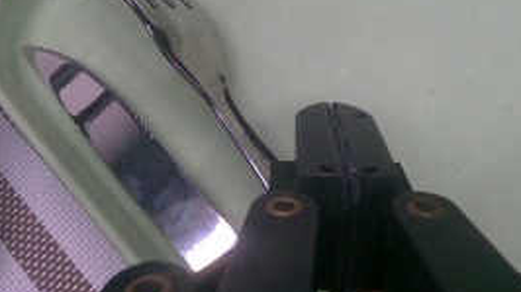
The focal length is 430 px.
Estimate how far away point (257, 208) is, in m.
0.071
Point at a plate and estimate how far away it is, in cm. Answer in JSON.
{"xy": [471, 6], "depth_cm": 12.6}
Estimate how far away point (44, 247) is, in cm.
11.9
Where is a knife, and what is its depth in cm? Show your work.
Location: (169, 198)
Edge pixels: (107, 166), (149, 130)
Apparent size = √((149 - 107)² + (166 - 130)²) = 55 px
Physical size ≈ 1.5 cm
Distance = focal length · physical size / apparent size = 430 · 1.5 / 55 = 11.7 cm
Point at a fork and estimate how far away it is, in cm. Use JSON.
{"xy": [177, 22], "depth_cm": 11.9}
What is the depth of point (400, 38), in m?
0.125
